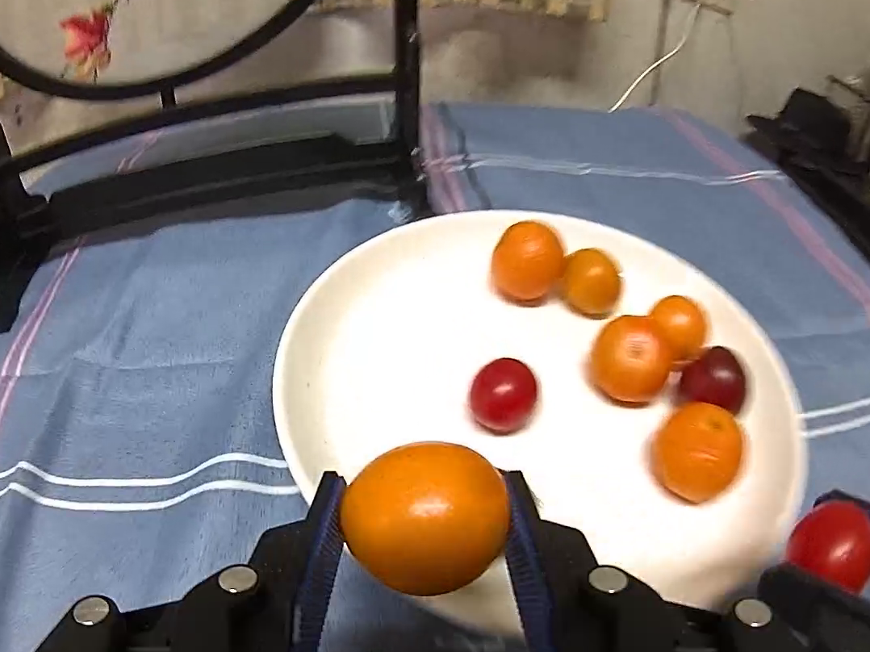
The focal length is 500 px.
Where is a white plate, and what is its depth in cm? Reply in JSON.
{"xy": [364, 350], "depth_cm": 24.9}
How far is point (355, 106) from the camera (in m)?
0.508
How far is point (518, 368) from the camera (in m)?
0.212
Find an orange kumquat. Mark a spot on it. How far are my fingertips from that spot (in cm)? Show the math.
Where the fingertips would meet: pixel (419, 494), depth: about 13.1 cm
Orange kumquat: pixel (426, 517), depth: about 9.3 cm
Ahead = object depth - fingertip depth = 9.3 - 13.1 = -3.8 cm
Right of the fingertips: about 0.1 cm
Down from the fingertips: about -0.5 cm
Distance = sqrt(ahead^2 + right^2 + down^2) = sqrt((-3.8)^2 + 0.1^2 + (-0.5)^2) = 3.8 cm
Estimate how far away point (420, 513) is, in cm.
9.3
